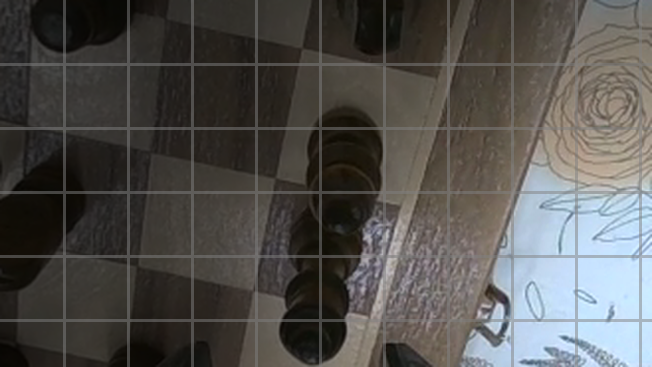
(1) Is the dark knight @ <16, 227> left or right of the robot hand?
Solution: left
